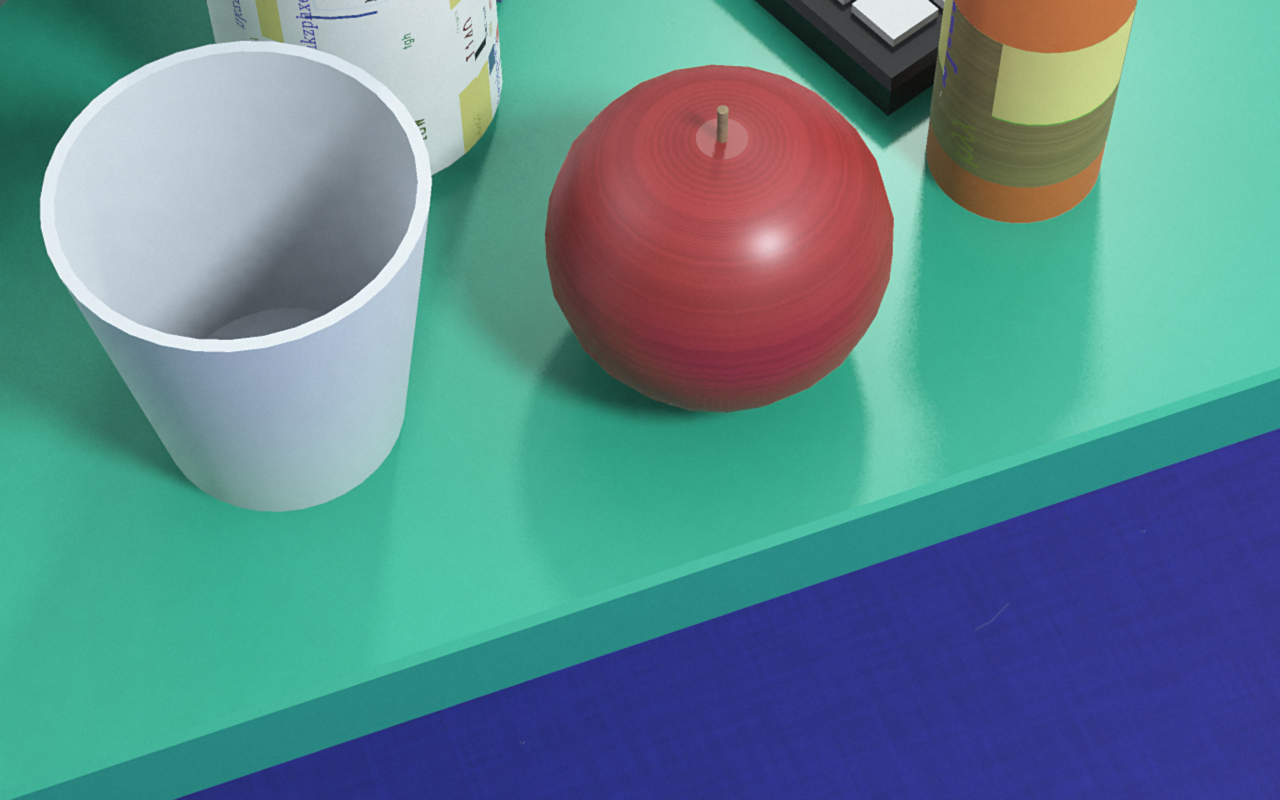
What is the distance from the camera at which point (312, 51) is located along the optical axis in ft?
1.987

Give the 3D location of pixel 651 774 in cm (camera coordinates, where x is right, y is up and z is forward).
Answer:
(0.6, -18.2, 130.6)

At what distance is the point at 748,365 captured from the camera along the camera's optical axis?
2.000 feet

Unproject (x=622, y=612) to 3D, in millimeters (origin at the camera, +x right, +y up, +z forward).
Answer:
(-4, -50, 636)

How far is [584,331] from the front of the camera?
0.623 metres

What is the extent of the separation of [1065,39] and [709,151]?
0.091m

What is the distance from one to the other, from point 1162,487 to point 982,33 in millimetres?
793

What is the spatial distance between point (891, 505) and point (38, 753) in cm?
20.7

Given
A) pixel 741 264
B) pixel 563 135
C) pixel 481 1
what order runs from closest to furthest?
pixel 741 264
pixel 481 1
pixel 563 135

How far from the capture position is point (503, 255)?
26.84 inches

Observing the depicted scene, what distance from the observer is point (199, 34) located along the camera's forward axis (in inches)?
28.45

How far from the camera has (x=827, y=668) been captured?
4.385ft

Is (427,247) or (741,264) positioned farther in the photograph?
(427,247)

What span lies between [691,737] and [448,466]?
0.689m

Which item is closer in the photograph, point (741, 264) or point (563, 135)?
point (741, 264)

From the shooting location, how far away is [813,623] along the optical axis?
1351 mm

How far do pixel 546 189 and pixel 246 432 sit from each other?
0.424ft

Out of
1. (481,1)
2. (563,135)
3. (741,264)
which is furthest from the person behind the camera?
(563,135)

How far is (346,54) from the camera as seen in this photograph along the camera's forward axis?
2.102 feet

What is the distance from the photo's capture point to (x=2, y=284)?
2.224 feet

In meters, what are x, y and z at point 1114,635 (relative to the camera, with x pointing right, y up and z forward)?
(0.238, -0.118, 1.345)

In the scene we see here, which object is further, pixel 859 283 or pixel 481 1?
pixel 481 1

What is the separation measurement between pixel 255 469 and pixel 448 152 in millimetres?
111
